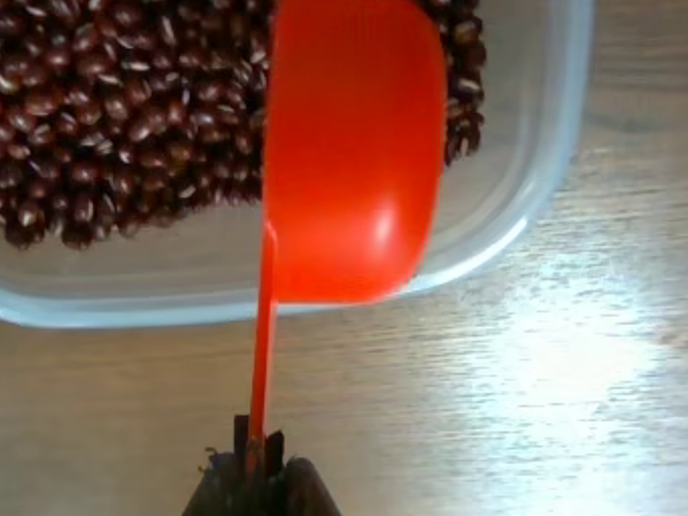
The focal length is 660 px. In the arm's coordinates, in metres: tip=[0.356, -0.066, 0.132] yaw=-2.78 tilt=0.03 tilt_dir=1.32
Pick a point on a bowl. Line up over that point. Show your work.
Bowl: at (164, 279)
Where the gripper would land: (283, 168)
Gap right in the image ~ -0.029 m
Gap up in the image ~ -0.006 m
Image right, in the arm's axes = (cos(yaw), sin(yaw)) = (cos(-2.78), sin(-2.78)) = (-0.935, -0.354)
Image up, in the arm's axes = (-sin(yaw), cos(yaw)) = (0.354, -0.935)
Move = gap right * image right + gap up * image up = -0.029 * (-0.935, -0.354) + (-0.006) * (0.354, -0.935) = (0.025, 0.016) m
Target = tip + move = (0.356, -0.066) + (0.025, 0.016) = (0.381, -0.050) m
Distance to move = sqrt(0.025**2 + 0.016**2) = 0.030 m
Lined up before the move (within 0.02 m)? 0.030 >= 0.02, so no
